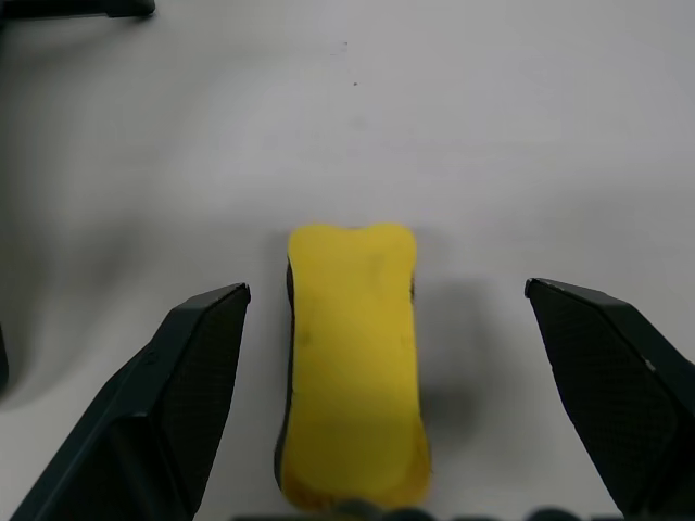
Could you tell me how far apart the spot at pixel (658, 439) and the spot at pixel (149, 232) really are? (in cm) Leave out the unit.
13.1

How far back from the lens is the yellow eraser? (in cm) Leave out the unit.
9.9

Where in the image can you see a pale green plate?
Not found.

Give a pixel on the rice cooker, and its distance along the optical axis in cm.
Rice cooker not found.

